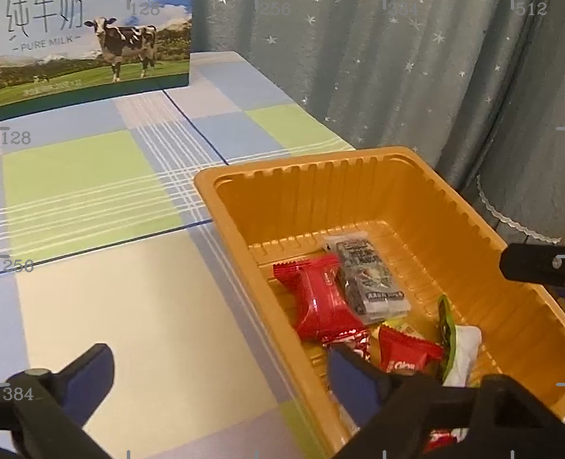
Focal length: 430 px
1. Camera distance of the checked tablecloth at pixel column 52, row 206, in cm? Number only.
34.1
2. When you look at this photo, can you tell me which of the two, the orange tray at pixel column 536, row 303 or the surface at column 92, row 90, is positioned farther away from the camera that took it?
surface at column 92, row 90
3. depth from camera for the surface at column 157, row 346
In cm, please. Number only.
26.7
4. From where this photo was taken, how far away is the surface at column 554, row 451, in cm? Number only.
5.9
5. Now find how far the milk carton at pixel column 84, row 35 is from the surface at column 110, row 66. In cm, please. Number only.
5.6
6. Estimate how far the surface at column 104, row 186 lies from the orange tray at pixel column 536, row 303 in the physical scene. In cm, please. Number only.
38.5
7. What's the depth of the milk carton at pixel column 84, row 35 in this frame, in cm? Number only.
43.4
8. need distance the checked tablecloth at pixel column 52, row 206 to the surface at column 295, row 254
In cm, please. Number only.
21.9
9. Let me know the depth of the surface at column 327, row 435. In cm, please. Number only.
17.9
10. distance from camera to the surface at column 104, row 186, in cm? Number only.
37.4
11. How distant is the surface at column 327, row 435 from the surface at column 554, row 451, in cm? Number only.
13.5
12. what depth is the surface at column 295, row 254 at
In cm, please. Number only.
35.2
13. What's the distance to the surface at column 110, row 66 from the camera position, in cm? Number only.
47.9
